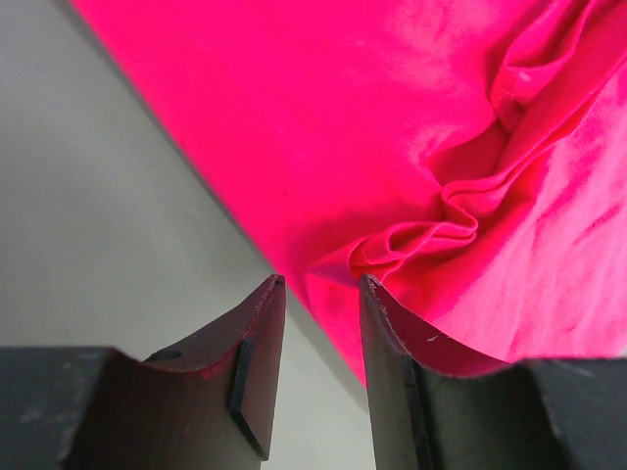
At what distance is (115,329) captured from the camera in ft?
0.526

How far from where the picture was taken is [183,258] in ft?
0.535

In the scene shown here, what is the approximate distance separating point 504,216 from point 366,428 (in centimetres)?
14.1

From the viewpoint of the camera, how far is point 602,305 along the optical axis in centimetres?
24.5

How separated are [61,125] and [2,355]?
13.1 centimetres

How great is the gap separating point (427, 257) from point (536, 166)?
0.214 ft

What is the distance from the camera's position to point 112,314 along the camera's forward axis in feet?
0.520

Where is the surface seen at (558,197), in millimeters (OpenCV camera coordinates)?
(131, -21, 207)

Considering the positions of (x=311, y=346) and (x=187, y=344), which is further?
(x=311, y=346)

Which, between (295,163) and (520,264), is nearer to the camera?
(295,163)

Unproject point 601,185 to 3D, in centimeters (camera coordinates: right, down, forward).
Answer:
(16.0, -2.8, 21.5)

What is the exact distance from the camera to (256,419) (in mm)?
87

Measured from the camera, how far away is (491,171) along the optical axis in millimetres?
192

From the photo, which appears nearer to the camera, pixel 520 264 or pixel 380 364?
pixel 380 364

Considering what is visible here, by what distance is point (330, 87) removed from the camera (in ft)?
0.519

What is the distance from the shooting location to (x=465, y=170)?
188mm

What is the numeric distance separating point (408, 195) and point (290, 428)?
137mm
